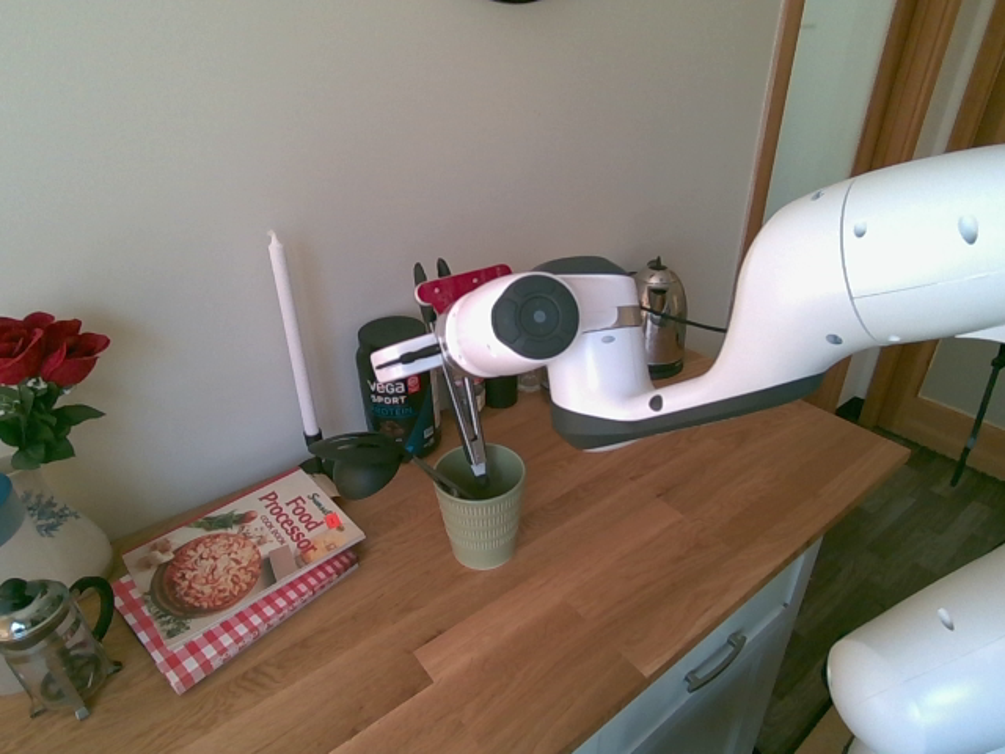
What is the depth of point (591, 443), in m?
0.583
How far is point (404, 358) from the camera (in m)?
0.624
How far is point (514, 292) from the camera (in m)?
0.502
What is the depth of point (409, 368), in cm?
64.3
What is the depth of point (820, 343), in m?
0.429
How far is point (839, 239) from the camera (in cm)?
39.0
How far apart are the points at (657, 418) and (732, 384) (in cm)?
7.7
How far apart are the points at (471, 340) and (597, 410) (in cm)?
13.2
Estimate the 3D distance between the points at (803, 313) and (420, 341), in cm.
36.9
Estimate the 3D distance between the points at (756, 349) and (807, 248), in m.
0.081
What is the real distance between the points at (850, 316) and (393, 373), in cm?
42.0
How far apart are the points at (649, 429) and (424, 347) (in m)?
0.239
